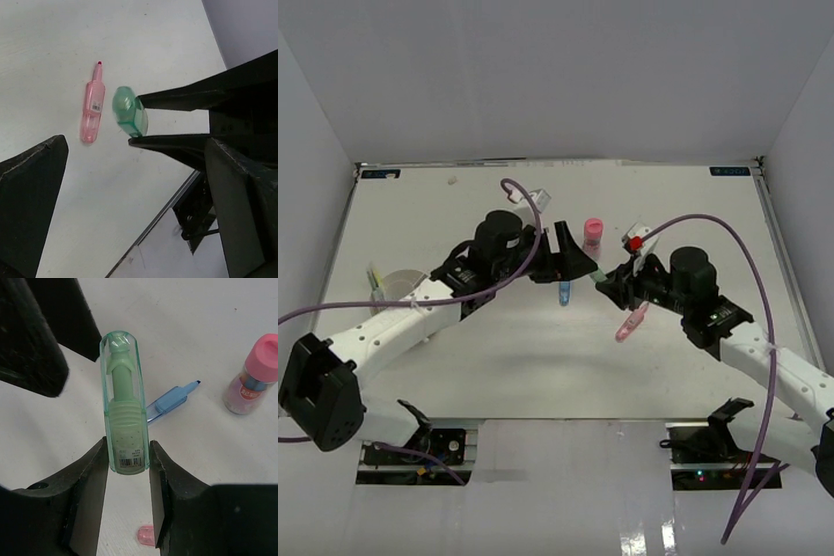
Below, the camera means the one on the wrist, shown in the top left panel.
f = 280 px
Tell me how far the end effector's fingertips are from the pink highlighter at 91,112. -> 23.4 centimetres.
